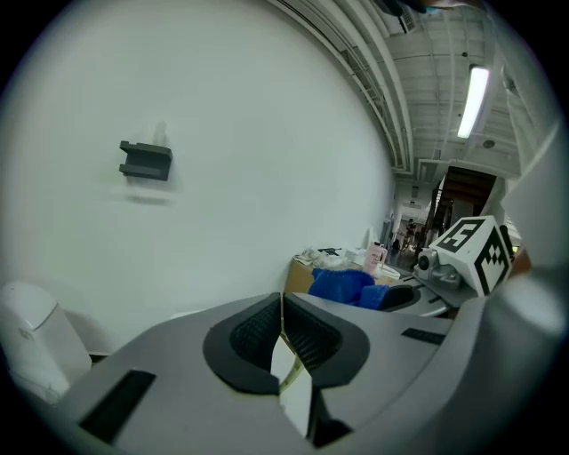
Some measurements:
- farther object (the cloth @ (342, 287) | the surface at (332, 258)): the surface at (332, 258)
